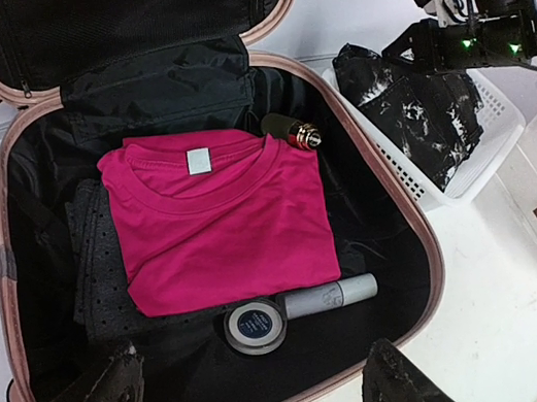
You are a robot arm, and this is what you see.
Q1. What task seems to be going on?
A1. Clothes and toiletries are being packed into or unpacked from a suitcase.

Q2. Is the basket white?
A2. Yes, it's white.

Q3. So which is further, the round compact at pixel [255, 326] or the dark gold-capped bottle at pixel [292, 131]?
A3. the dark gold-capped bottle

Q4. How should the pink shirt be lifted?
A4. Support it from underneath and keep it level so it stays folded.

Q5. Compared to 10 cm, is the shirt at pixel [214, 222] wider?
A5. yes

